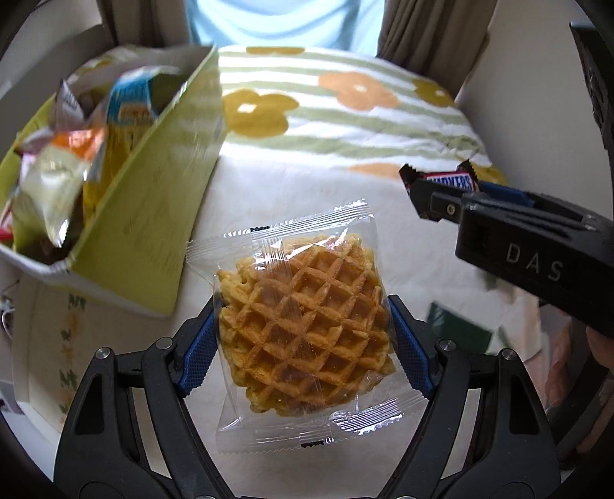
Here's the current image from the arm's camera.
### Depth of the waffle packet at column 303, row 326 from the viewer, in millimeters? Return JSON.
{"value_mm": 89}

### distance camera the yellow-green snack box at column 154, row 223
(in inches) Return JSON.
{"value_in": 5.4}

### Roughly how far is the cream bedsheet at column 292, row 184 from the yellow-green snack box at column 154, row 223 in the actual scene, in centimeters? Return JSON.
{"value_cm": 15.5}

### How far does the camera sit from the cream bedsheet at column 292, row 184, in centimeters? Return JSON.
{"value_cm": 25.4}

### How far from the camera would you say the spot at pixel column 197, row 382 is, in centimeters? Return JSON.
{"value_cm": 6.9}

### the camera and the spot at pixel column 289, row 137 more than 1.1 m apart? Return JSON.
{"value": false}

